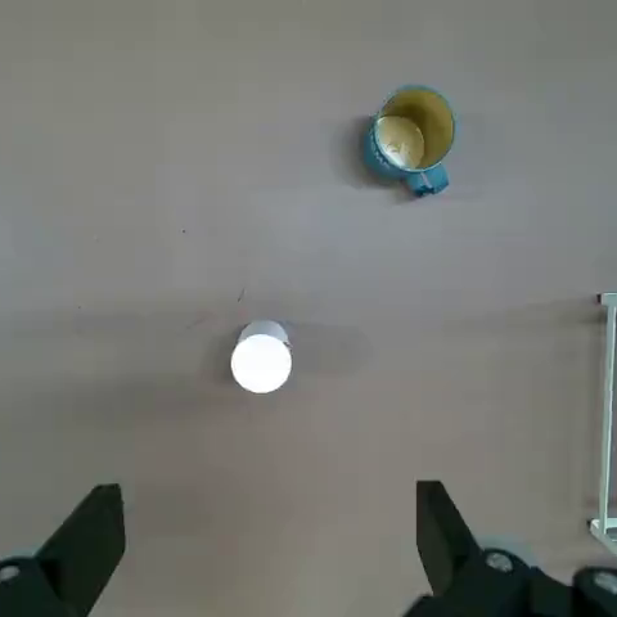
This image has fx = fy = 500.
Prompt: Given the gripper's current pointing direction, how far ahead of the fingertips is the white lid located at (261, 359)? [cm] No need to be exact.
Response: about 32 centimeters

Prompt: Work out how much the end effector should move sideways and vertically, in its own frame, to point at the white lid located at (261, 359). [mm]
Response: 31 millimeters left, 30 millimeters down

